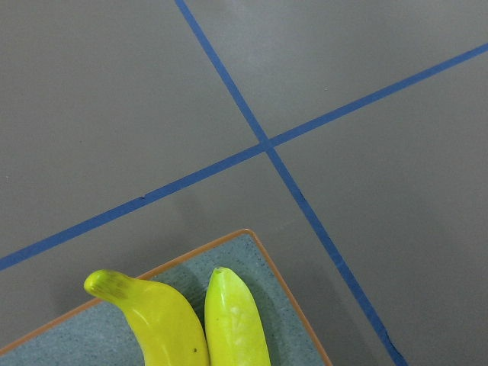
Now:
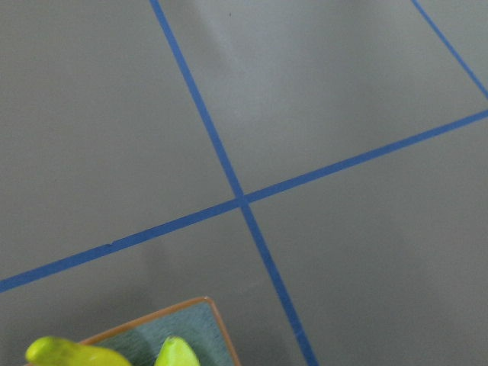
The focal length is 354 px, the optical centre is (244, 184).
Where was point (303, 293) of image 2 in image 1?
[338, 226]
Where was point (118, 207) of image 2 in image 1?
[146, 162]
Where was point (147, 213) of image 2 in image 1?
[175, 164]
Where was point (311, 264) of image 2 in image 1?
[343, 199]
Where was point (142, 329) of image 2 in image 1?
[188, 264]
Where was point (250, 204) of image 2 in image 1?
[275, 148]
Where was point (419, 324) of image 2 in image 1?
[458, 246]
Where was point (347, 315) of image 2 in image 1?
[385, 244]
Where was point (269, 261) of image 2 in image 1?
[301, 200]
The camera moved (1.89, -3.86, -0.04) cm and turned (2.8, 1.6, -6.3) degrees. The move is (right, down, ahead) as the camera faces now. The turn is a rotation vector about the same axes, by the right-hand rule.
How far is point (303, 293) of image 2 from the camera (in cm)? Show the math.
In image 1: (338, 226)
Lens distortion: small
Without the rotation = (338, 226) rotated by (-2.8, -1.6, 6.3) degrees = (322, 253)
Shift in y = 253 − 293 = -40 px
Pixels from centre = 253 − 184 = 69 px
Depth = (focal length × move down − pixels from centre × move ahead) / shift = (354 × (-3.86) − 69 × (-0.04)) / (-40) = (-1366.44 − (-2.76)) / (-40) = -1363.68 / (-40) = 34.1 cm
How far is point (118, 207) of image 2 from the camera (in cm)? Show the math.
In image 1: (146, 162)
Lens distortion: small
Without the rotation = (146, 162) rotated by (-2.8, -1.6, 6.3) degrees = (138, 168)
Shift in y = 168 − 207 = -39 px
Pixels from centre = 168 − 184 = -16 px
Depth = (focal length × move down − pixels from centre × move ahead) / shift = (354 × (-3.86) − (-16) × (-0.04)) / (-39) = (-1366.44 − 0.64) / (-39) = -1367.08 / (-39) = 35.1 cm
